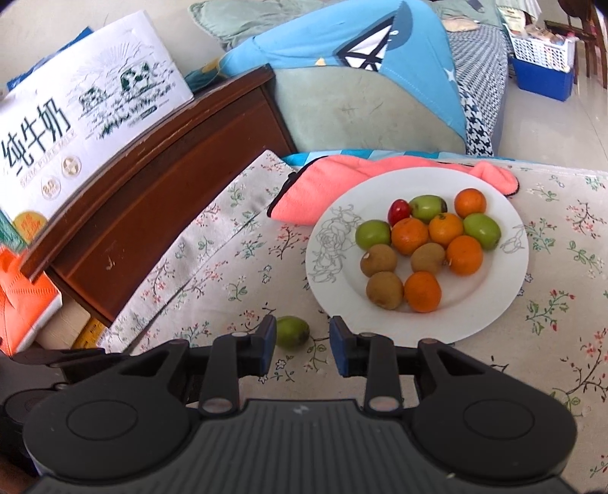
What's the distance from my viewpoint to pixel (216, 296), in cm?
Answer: 30.6 centimetres.
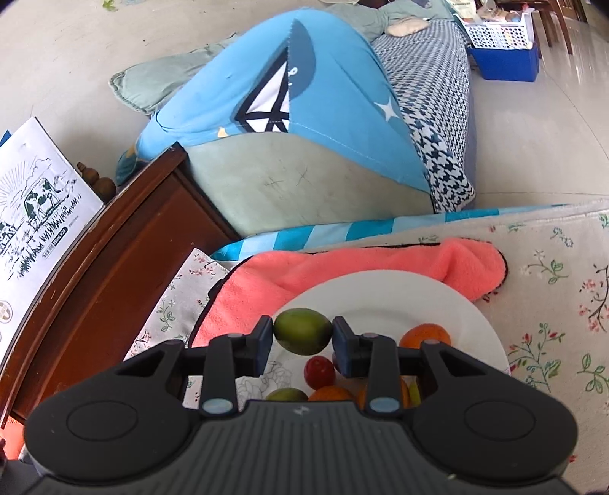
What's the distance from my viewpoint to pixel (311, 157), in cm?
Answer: 28.2 centimetres.
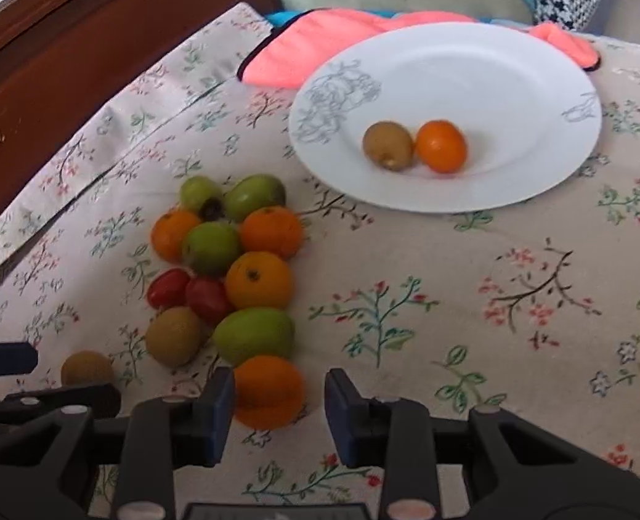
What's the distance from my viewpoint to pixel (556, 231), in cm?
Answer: 20.7 centimetres.
